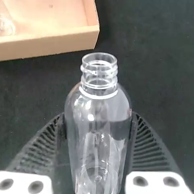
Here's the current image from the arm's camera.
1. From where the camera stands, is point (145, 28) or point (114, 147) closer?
Point (114, 147) is nearer the lens.
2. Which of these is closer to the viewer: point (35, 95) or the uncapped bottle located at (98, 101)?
The uncapped bottle located at (98, 101), I think.
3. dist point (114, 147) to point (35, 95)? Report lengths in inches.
Roughly 6.4 inches in a straight line.
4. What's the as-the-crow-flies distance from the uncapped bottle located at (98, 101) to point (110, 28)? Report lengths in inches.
About 7.9 inches apart.
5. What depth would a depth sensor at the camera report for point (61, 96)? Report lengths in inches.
9.9 inches or so.
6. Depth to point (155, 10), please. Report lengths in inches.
Somewhere near 11.4 inches.
